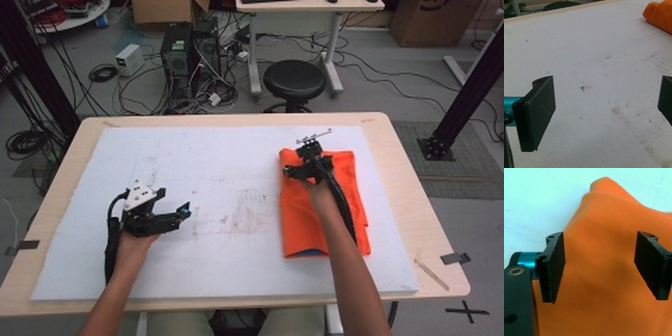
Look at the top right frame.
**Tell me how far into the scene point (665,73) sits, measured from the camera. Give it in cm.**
22.1 cm

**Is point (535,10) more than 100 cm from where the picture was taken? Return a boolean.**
true

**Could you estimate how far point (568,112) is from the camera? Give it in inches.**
6.8 in

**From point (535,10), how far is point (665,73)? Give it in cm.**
218.9 cm

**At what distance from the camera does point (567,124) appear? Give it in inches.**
6.3 in

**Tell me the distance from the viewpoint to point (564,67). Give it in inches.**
8.9 in

